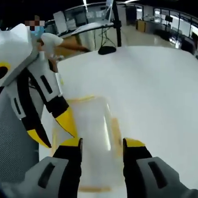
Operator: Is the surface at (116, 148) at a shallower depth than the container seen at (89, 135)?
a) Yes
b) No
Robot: a
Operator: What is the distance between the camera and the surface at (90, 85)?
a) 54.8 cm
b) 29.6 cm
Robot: b
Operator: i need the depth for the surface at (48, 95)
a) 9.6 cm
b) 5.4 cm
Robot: a
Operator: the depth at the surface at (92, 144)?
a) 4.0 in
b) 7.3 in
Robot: b
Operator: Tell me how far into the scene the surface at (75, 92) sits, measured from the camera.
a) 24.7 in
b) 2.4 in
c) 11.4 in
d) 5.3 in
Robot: c
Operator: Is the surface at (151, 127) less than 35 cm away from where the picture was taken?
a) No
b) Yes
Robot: b
